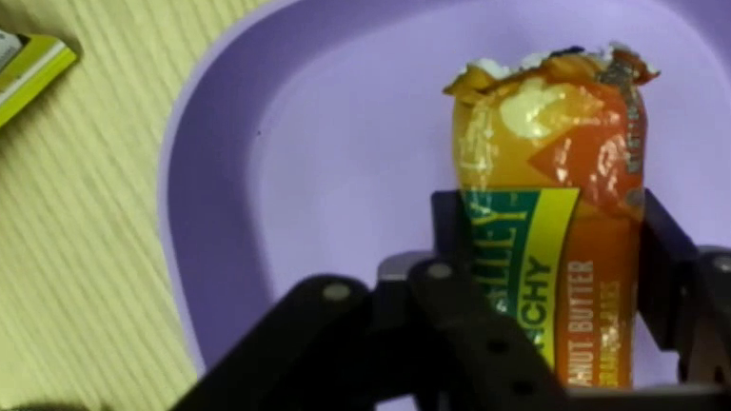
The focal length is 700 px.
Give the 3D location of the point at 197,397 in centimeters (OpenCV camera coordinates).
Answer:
(-2.3, 2.6, 9.8)

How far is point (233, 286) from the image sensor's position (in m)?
0.22

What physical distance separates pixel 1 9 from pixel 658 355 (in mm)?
230

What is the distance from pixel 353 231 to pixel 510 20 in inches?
3.23

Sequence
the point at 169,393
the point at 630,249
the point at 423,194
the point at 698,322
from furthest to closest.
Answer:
the point at 169,393 → the point at 423,194 → the point at 630,249 → the point at 698,322

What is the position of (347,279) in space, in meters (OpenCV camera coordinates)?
(-0.003, 0.013, 0.124)

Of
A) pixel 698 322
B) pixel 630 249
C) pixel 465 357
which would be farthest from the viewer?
pixel 630 249

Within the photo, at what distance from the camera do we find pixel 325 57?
0.706ft

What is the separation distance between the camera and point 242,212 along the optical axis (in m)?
0.23

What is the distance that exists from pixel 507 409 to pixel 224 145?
15.0cm

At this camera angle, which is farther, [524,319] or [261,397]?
[524,319]

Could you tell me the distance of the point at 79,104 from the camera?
0.23 metres

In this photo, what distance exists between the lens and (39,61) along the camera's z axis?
8.89 inches

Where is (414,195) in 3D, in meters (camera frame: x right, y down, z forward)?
(0.016, -0.003, 0.219)

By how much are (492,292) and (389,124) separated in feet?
0.27

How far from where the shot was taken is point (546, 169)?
144mm

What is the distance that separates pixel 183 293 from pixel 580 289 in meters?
0.12

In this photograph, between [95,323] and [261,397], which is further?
[95,323]

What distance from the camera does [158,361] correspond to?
24.6 cm

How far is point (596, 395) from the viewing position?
3.85 inches

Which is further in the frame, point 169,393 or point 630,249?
point 169,393

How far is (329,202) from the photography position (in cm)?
22.5
